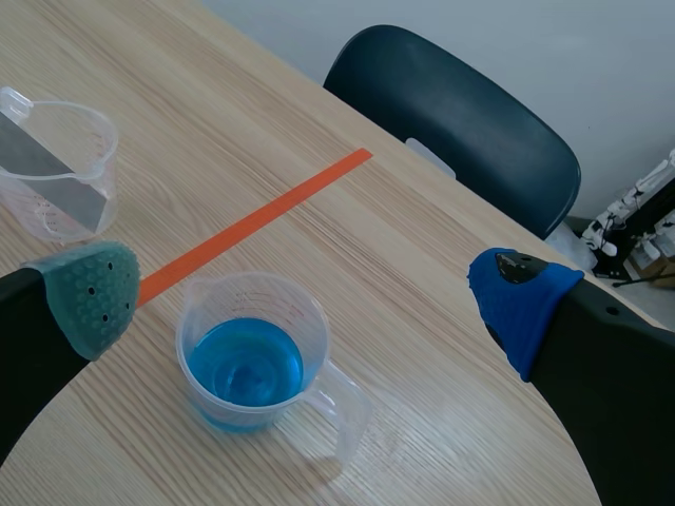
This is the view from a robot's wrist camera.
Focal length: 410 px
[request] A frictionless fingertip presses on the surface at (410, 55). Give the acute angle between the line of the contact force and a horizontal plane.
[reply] 47 deg.
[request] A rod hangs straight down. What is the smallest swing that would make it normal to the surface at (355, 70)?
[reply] 66 deg.
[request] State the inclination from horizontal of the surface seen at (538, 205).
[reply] 61 deg.
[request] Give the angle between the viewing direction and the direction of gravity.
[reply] 41 deg.
